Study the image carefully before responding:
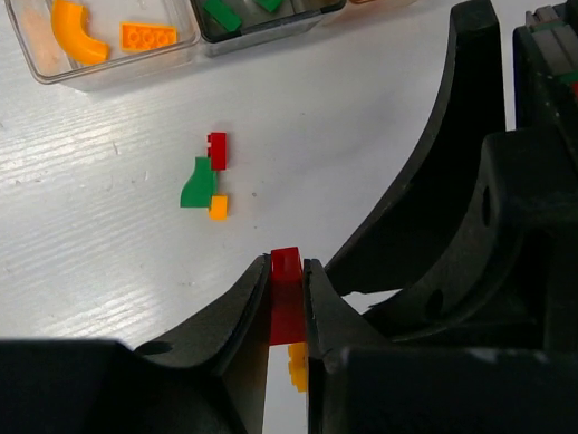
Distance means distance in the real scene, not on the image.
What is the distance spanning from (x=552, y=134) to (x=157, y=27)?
0.803 feet

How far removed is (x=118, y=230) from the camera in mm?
286

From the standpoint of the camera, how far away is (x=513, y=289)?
0.293 ft

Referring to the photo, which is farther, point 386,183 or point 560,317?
point 386,183

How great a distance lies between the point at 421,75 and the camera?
314 millimetres

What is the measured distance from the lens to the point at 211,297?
306 mm

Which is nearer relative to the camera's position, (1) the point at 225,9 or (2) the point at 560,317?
(2) the point at 560,317

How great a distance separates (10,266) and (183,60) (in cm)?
16.7

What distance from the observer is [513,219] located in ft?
0.225

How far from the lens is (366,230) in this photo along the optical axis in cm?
15.7

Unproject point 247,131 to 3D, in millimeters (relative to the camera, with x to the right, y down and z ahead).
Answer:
(-28, -58, 294)

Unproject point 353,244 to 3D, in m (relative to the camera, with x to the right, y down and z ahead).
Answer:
(0.024, 0.010, 0.164)

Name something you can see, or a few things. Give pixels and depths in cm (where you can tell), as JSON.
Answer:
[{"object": "small yellow lego", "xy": [298, 364]}, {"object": "red lego", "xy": [285, 300], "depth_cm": 14.3}, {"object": "orange lego", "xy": [217, 206], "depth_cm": 28.2}, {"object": "green lego", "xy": [198, 183], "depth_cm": 27.8}]

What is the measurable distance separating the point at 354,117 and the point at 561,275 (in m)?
0.248

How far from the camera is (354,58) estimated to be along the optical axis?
30.2cm

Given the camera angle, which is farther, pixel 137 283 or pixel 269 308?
pixel 137 283

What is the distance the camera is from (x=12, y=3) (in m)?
0.224
